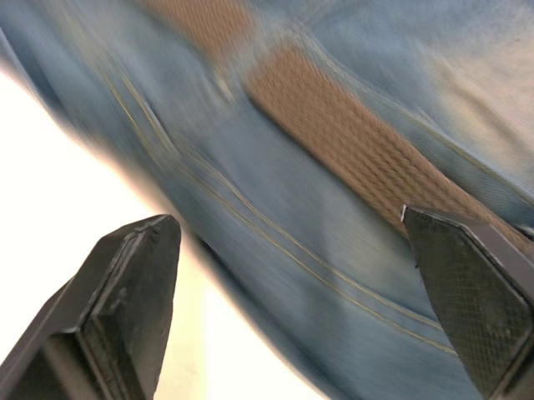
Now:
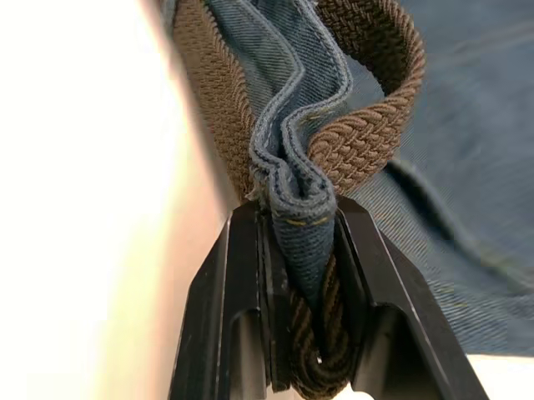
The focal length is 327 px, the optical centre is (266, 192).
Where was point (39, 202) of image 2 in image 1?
out of view
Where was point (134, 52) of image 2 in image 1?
out of view
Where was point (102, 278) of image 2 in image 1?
out of view
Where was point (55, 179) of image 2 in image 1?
out of view
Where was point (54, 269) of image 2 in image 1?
out of view
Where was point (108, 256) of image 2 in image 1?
out of view
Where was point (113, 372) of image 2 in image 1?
out of view
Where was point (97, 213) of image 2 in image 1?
out of view
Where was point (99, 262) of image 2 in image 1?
out of view
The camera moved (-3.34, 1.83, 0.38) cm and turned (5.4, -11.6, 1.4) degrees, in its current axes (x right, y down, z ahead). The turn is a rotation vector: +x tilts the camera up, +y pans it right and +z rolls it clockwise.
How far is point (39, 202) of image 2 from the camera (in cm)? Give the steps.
Match in image 1: out of view, so can't triangulate
Depth by eye ≈ 16.3 cm
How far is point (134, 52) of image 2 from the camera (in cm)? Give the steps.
Match in image 1: out of view, so can't triangulate
Depth by eye ≈ 20.9 cm
